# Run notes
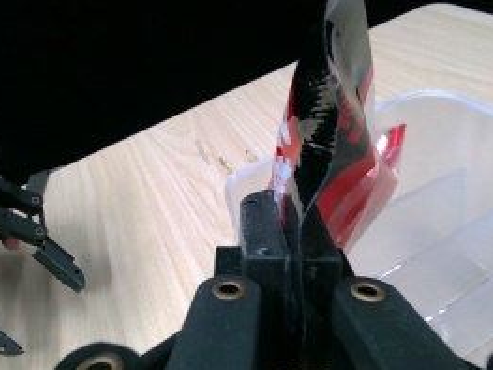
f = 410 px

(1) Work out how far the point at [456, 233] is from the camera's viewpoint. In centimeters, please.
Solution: 18.1
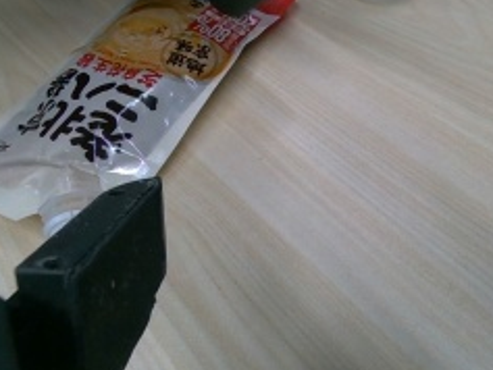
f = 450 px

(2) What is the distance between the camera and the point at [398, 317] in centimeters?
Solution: 14.0
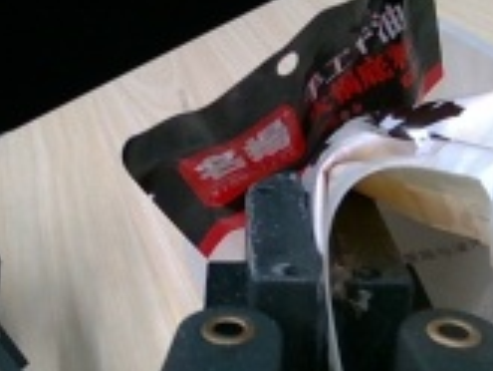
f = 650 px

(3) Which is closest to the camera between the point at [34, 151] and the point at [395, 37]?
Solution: point at [395, 37]
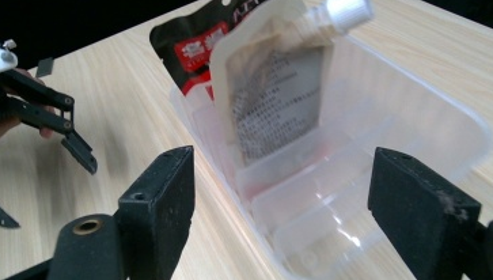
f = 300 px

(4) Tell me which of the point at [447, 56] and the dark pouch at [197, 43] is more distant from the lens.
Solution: point at [447, 56]
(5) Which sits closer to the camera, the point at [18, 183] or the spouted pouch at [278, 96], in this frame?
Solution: spouted pouch at [278, 96]
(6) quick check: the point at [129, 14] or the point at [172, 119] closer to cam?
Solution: point at [172, 119]
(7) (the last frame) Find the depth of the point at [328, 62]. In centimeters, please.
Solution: 19.5
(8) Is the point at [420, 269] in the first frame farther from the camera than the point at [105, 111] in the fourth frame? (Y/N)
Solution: N
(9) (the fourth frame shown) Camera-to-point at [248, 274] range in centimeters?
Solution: 22.2
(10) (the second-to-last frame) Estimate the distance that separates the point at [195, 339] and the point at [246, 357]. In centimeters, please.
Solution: 0.6
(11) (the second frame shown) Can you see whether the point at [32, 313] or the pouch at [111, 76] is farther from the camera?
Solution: pouch at [111, 76]
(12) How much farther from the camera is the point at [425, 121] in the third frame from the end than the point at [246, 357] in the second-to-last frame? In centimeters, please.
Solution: 11.1
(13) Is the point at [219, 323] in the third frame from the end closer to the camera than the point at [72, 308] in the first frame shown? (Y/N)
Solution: Y
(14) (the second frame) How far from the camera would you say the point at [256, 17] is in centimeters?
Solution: 21.7
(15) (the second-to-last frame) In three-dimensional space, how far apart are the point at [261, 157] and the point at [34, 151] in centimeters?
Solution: 31.9
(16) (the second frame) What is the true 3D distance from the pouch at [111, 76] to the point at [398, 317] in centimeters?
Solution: 15.0
